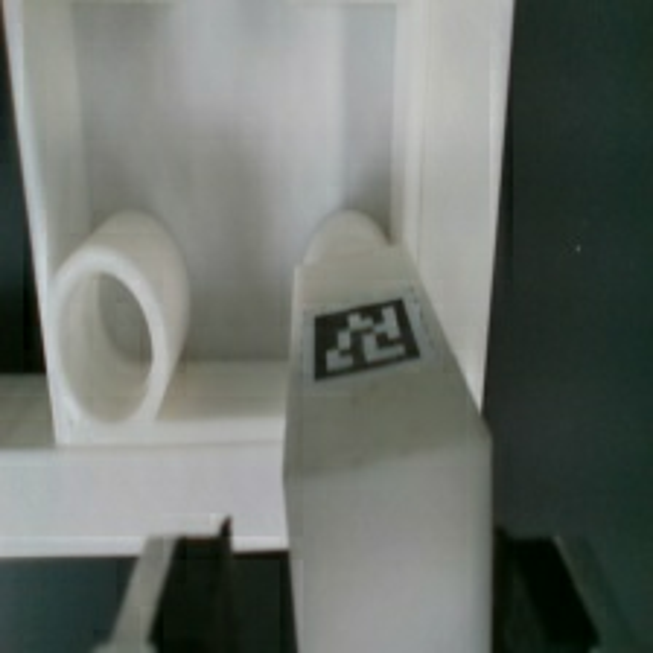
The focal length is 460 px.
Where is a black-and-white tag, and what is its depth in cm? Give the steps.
Location: (368, 339)
Opposite edges: (305, 351), (422, 325)
Span in pixels = √((422 − 305)² + (351 − 325)²) = 120 px
True span ≈ 2.4 cm
Distance = focal length × true span / span in pixels = 460 × 2.4 / 120 = 9.2 cm
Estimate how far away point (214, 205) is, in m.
0.146
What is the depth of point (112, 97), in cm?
13.8
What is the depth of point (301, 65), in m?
0.139
